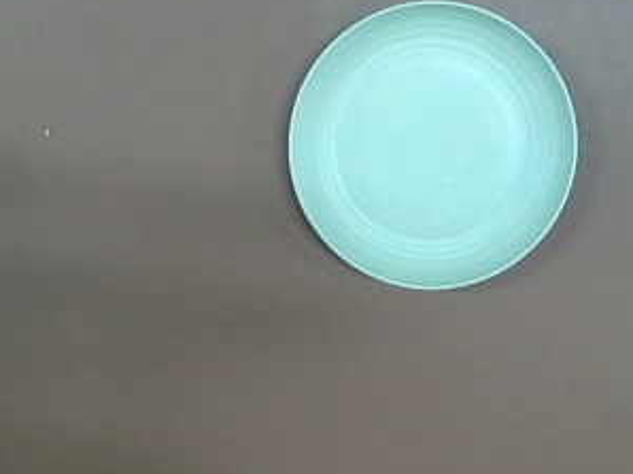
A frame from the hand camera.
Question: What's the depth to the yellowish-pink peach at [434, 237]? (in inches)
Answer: I can't spot any yellowish-pink peach.

Question: Find a green plate. Give the pixel, then the depth in inches.
Answer: [432, 145], 25.4 in

